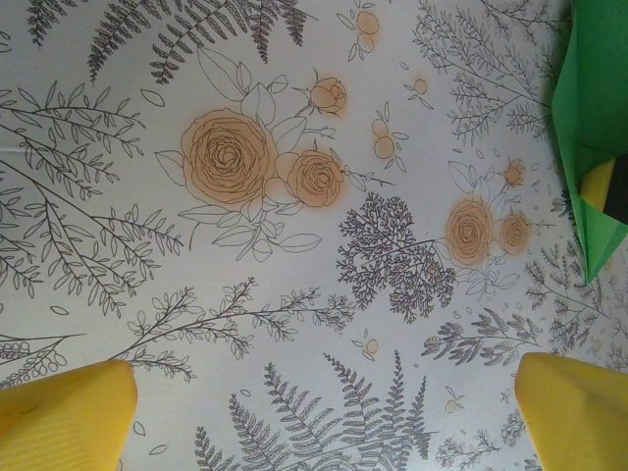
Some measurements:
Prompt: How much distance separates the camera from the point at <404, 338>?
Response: 0.208 m

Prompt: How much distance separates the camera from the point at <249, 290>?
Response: 0.166 m

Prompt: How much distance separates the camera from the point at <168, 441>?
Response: 0.152 m

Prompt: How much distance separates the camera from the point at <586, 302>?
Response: 0.291 m

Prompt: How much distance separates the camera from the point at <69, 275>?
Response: 0.135 m

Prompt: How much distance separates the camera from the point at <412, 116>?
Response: 0.204 m

